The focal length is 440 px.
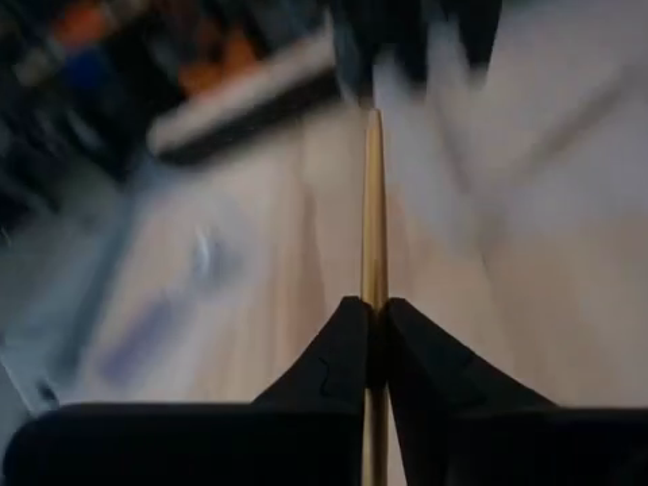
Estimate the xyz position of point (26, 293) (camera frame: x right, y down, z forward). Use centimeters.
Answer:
(-172.2, 29.4, 258.4)

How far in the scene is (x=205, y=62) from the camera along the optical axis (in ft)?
7.412

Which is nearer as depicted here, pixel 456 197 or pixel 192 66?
pixel 456 197

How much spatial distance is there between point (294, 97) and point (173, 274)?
243mm

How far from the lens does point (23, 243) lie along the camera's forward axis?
3081 millimetres

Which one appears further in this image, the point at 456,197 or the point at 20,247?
the point at 20,247

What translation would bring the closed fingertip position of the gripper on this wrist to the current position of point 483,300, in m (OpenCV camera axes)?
(0.080, 0.014, 0.146)

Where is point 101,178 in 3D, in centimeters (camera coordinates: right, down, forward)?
(-153.5, -44.4, 308.5)

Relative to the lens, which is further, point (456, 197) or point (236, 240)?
point (236, 240)

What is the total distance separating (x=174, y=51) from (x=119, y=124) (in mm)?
547

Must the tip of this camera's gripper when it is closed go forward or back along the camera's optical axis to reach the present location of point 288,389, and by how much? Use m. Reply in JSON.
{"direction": "back", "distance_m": 0.046}

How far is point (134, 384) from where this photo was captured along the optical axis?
1.183 ft

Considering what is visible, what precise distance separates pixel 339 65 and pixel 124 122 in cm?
243.2

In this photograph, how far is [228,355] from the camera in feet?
1.076

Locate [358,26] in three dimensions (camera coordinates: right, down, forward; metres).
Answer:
(0.033, -0.208, 0.418)

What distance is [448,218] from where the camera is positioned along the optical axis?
30.6 cm

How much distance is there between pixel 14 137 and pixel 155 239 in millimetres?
3465

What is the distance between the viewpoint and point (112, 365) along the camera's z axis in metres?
0.389

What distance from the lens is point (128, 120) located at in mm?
2547

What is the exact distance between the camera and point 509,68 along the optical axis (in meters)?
0.371

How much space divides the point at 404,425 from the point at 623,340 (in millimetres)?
179

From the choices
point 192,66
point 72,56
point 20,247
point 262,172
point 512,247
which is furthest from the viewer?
point 20,247

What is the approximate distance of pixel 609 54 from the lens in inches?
12.78

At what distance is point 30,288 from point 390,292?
9.551 ft

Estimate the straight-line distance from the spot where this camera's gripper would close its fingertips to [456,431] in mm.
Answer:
51

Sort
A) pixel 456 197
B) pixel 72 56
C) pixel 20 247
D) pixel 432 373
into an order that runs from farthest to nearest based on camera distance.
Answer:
pixel 20 247
pixel 72 56
pixel 456 197
pixel 432 373

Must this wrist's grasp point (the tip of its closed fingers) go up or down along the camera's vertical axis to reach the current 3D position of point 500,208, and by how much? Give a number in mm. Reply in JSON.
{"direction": "up", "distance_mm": 43}
